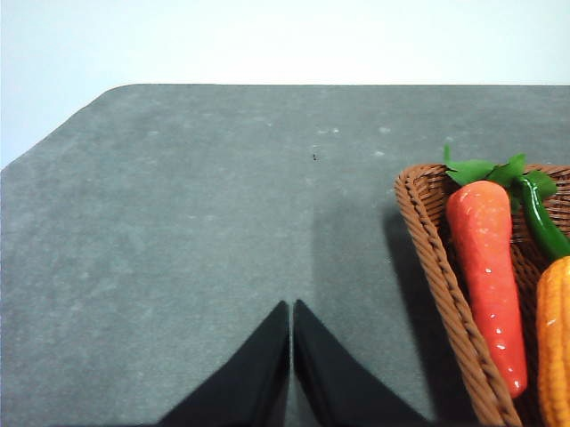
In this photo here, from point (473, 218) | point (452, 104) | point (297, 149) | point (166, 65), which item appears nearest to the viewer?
point (473, 218)

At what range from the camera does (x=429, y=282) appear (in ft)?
0.71

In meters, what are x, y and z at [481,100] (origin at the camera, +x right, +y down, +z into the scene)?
(0.294, -0.178, 0.647)

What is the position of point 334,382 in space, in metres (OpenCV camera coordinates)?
(0.007, 0.033, 0.079)

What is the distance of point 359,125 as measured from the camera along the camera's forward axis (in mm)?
562

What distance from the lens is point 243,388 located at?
0.08m

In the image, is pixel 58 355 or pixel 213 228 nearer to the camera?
pixel 58 355

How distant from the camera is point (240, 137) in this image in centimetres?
52.7

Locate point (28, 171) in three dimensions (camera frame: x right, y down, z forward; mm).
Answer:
(-293, -46, 445)

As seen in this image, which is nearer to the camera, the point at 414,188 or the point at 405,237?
the point at 414,188

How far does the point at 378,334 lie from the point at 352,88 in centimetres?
54.0

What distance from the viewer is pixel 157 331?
26.5 centimetres

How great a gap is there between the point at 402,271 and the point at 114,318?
210 mm

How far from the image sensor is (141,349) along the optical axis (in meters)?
0.25

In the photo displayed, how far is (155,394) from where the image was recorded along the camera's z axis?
22.9 cm

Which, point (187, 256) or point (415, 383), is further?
point (187, 256)

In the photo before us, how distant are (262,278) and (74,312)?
0.427ft

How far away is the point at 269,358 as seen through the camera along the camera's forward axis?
89mm

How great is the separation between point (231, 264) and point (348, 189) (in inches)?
6.25

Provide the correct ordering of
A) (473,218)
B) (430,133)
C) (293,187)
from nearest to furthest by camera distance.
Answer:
(473,218) → (293,187) → (430,133)

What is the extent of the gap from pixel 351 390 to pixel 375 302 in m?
0.22

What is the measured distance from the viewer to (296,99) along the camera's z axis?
664mm

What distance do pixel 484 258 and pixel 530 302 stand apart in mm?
56
